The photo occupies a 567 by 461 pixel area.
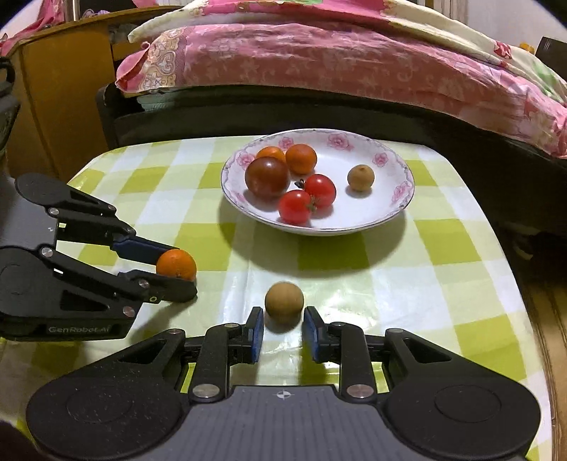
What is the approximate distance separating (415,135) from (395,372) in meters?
0.353

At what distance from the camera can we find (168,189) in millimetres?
281

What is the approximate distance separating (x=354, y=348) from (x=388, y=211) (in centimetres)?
15.8

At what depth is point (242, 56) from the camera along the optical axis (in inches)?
11.27

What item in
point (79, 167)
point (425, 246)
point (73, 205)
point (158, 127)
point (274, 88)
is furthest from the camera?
point (79, 167)

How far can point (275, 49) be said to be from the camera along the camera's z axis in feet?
0.919

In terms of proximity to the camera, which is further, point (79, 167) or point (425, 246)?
point (79, 167)

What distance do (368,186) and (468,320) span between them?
0.154 m

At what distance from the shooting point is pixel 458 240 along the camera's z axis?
209mm

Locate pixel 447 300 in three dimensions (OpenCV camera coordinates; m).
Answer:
(0.123, 0.039, 0.170)

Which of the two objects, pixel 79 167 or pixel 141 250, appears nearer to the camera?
pixel 141 250

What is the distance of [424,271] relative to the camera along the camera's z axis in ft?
0.625

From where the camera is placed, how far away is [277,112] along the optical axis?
0.333 m

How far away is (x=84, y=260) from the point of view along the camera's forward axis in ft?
0.682

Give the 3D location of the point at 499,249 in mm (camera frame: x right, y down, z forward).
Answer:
(212, 0, 196)

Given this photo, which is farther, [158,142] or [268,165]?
[158,142]

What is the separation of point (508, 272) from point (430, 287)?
9.4 centimetres

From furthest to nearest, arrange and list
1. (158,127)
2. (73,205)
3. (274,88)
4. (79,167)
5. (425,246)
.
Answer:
(79,167)
(158,127)
(274,88)
(425,246)
(73,205)

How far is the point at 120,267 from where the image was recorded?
0.669 feet

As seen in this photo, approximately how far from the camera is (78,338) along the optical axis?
0.301 ft

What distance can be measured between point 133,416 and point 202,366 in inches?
1.10

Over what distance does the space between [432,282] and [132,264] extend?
0.255m

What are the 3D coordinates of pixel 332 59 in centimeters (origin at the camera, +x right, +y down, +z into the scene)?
(6.3, -25.1, 27.7)
